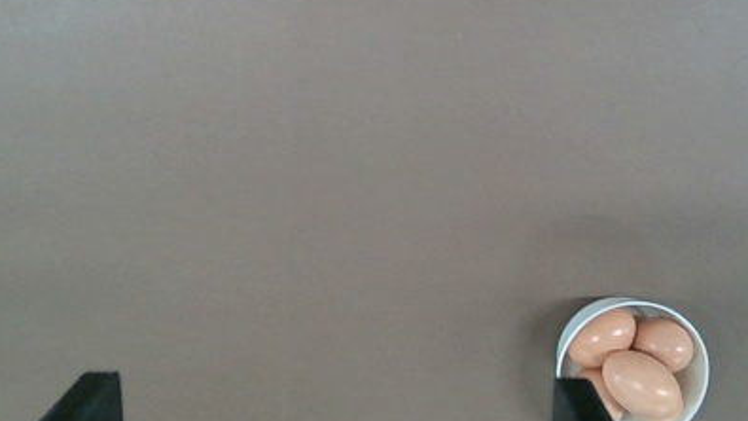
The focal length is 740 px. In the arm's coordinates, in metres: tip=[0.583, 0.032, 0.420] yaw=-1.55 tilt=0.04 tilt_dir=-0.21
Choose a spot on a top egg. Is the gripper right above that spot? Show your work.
Top egg: at (608, 332)
Going straight down, the gripper lands at: (369, 158)
Error right in the picture ≈ 0.182 m
Error up in the picture ≈ -0.133 m
Picture right, in the arm's axes = (cos(yaw), sin(yaw)) = (cos(-1.55), sin(-1.55)) = (0.021, -1.000)
Picture up, in the arm's axes = (-sin(yaw), cos(yaw)) = (1.000, 0.021)
Move = error right × picture right + error up × picture up = 0.182 × (0.021, -1.000) + (-0.133) × (1.000, 0.021) = (-0.129, -0.185) m
Goal = tip + move = (0.583, 0.032) + (-0.129, -0.185) = (0.454, -0.153) m
Distance to move = √((-0.129)² + (-0.185)²) = 0.226 m
Lined up (within 0.02 m)? 0.226 ≥ 0.02, so no
